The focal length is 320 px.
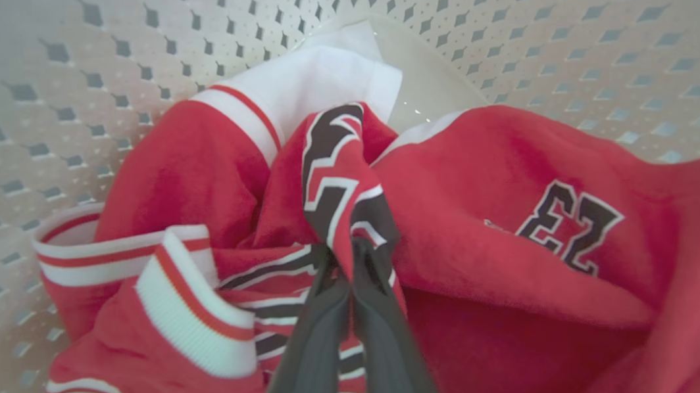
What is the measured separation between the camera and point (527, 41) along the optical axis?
0.427 feet

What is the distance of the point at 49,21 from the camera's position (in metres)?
0.08

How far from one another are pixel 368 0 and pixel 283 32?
4.8 centimetres

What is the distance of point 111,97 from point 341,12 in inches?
4.27

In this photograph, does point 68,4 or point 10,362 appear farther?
point 10,362

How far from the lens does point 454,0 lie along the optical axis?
5.32 inches

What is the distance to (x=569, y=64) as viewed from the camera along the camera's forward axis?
127 millimetres

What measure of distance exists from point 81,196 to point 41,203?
1.8 centimetres

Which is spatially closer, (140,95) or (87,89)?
(87,89)

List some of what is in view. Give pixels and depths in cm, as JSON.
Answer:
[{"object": "perforated basket wall", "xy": [527, 40], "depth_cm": 13.0}]

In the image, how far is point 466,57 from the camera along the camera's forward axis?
0.15 m

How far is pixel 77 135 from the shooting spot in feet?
0.37

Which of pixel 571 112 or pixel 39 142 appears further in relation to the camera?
pixel 571 112

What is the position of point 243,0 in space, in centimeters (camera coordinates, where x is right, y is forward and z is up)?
(-4.4, 13.3, 8.1)

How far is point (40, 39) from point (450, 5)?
14.0cm

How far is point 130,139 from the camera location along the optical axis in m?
0.14

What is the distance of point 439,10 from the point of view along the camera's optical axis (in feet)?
0.46

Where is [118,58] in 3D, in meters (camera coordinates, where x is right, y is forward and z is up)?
(-0.076, 0.105, 0.045)
